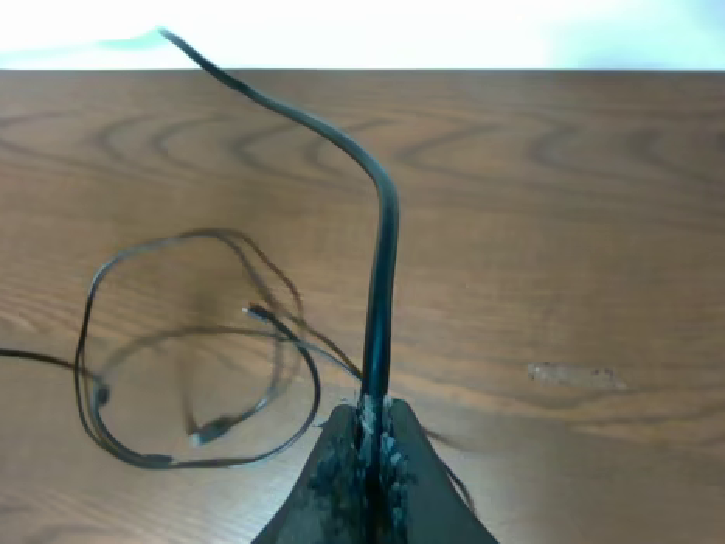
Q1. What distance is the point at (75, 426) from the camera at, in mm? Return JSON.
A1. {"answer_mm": 553}

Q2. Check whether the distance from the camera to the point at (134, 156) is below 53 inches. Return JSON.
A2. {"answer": true}

